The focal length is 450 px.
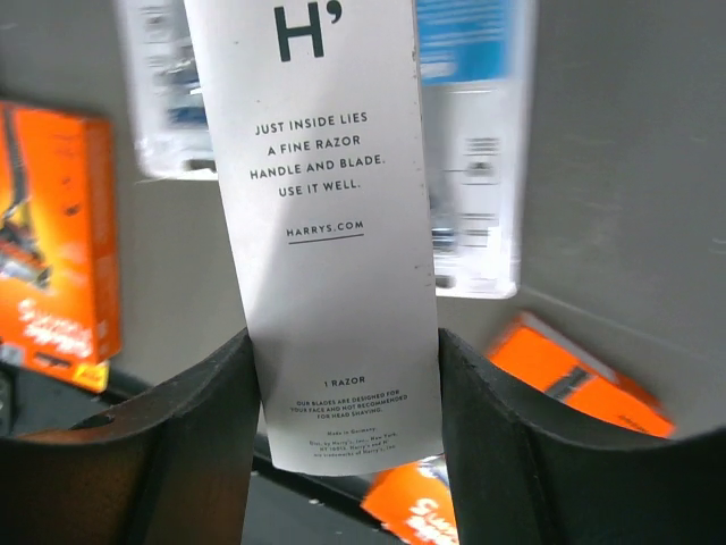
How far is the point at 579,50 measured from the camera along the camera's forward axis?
21.4cm

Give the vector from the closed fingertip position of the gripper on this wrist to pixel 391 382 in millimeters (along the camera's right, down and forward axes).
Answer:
(12, 10, -24)

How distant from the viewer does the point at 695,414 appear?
0.256 m

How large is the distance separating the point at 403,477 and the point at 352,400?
0.199 metres

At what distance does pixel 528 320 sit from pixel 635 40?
0.483 feet

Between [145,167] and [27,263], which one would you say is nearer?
[145,167]

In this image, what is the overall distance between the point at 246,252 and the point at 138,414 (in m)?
0.050

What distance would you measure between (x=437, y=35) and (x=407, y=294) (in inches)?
5.87

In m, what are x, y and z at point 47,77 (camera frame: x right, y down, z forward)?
(-0.207, -0.130, 0.288)

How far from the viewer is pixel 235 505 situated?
10.2cm

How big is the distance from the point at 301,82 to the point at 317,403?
85 millimetres

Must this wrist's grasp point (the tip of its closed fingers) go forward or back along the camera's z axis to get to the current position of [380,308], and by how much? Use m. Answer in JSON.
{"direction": "back", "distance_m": 0.029}

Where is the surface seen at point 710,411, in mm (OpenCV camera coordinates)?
(201, 78, 253)

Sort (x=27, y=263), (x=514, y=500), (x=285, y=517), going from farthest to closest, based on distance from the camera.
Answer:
(x=285, y=517) > (x=27, y=263) > (x=514, y=500)

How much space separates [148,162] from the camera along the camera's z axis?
288 mm

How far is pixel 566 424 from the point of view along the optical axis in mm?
74

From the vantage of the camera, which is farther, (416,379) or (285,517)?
(285,517)

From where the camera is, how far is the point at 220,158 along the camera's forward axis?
0.364 ft

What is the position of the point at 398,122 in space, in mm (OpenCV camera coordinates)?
(9, -38, 110)

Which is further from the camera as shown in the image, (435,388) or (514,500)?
(435,388)

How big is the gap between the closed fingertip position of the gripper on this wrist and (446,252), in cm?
12.4

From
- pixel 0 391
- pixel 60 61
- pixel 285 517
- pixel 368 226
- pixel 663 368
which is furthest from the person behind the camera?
pixel 0 391

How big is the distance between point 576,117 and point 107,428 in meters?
0.238

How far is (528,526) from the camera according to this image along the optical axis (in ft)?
0.222

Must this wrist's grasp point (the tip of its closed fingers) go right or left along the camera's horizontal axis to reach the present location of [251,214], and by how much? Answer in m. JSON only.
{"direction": "left", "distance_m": 0.025}

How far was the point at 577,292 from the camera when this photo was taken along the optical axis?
25.1cm

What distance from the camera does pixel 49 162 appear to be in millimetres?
281
